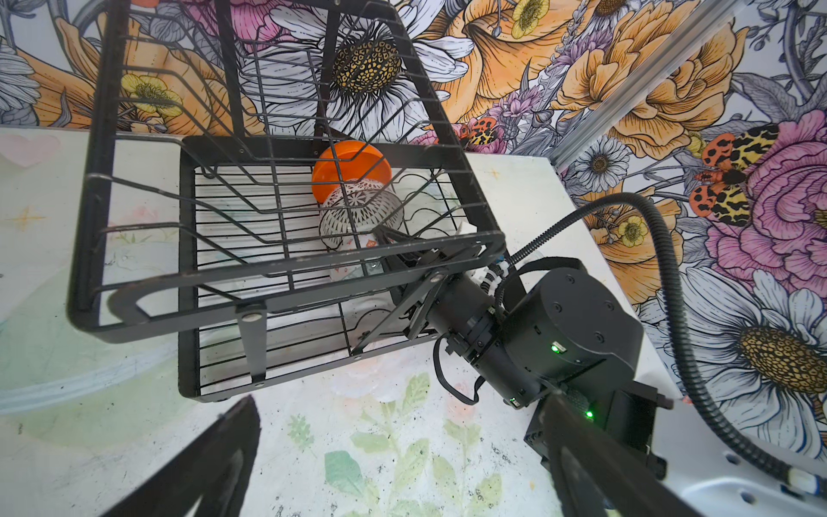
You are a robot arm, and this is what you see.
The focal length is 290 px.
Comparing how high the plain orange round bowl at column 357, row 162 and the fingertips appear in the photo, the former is higher.
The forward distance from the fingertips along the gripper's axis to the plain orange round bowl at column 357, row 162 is 335 mm.
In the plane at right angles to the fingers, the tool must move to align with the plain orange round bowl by 56 mm left and 11 mm up.
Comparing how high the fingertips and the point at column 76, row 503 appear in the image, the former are higher.
